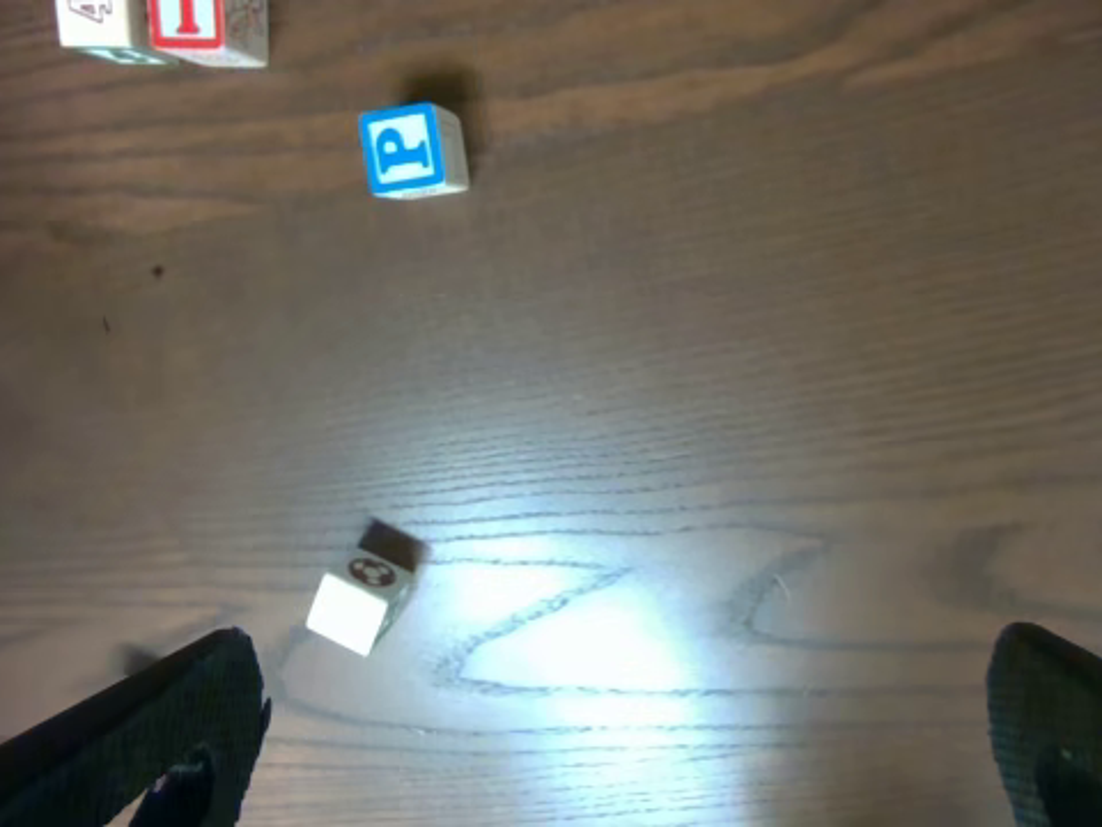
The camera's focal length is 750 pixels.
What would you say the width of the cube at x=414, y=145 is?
approximately 0.036 m

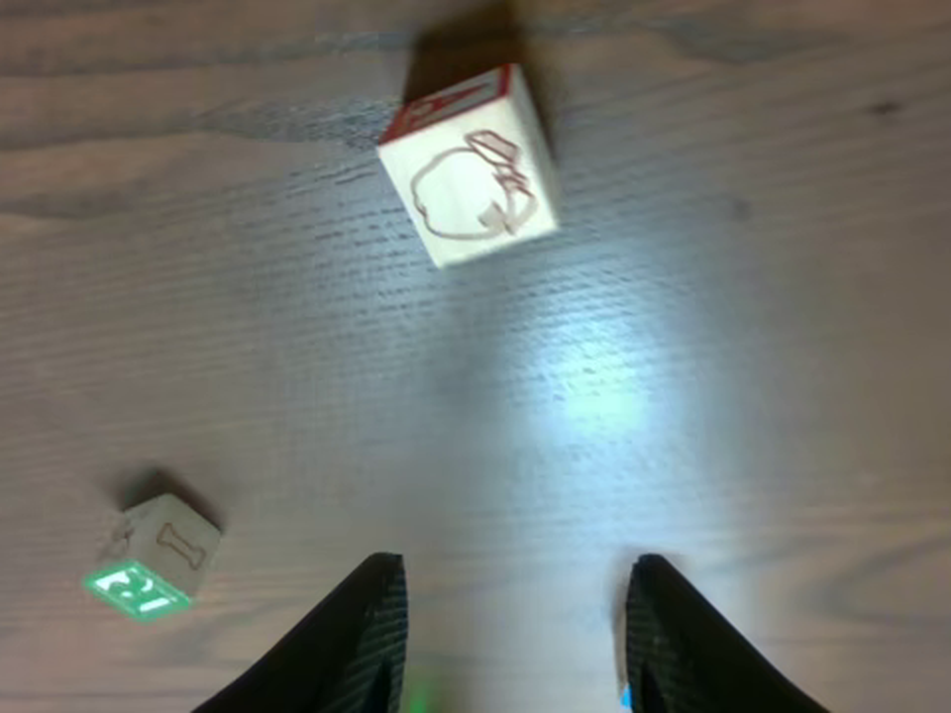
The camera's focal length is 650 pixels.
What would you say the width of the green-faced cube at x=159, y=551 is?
approximately 0.036 m

